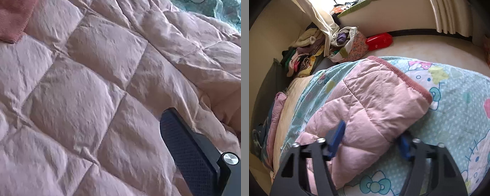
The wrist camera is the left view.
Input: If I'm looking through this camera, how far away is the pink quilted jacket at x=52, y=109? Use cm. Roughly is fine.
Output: Roughly 18 cm from the viewpoint.
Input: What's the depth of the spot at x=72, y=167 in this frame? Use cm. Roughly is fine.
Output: Estimated at 16 cm.
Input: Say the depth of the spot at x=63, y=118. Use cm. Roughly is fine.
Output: Around 18 cm.
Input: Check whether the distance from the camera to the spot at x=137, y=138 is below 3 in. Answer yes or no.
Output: No
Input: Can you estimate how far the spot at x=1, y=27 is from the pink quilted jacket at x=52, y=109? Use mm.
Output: Looks like 99 mm.
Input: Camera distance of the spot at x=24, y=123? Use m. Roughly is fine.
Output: About 0.17 m from the camera.
